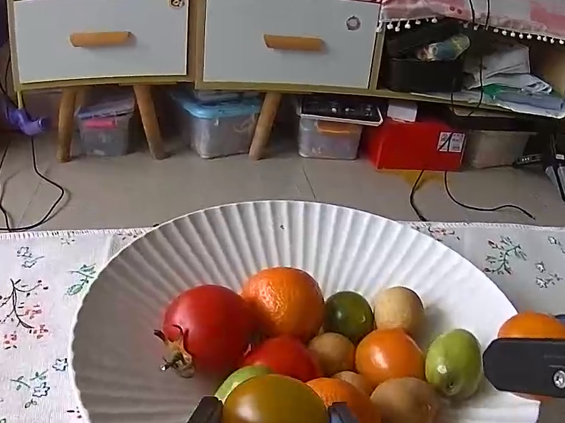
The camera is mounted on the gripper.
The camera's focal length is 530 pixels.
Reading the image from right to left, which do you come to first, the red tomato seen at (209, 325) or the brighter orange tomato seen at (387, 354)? the brighter orange tomato
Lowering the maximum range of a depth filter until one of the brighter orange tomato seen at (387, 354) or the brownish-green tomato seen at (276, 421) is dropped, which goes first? the brighter orange tomato
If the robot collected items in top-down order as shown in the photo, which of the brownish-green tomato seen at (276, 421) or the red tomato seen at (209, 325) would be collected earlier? the red tomato
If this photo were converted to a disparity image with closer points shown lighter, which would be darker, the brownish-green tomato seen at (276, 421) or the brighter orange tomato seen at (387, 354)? the brighter orange tomato
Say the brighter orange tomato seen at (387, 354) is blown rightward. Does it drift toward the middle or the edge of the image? the edge
